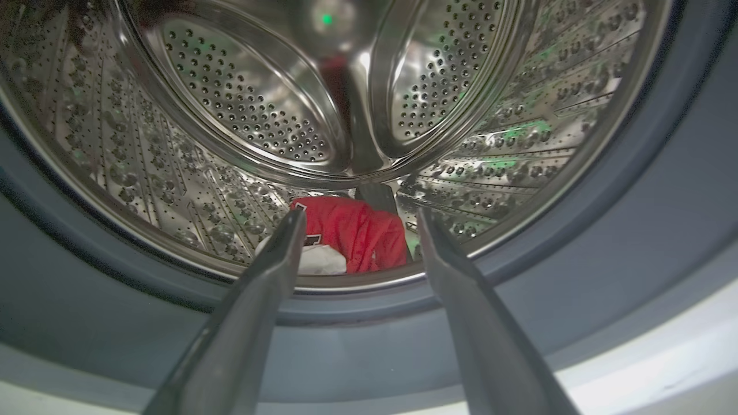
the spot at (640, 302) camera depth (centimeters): 13.5
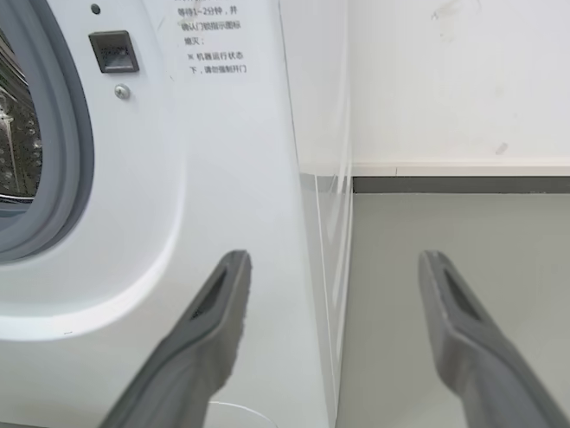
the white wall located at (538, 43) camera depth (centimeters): 72.5
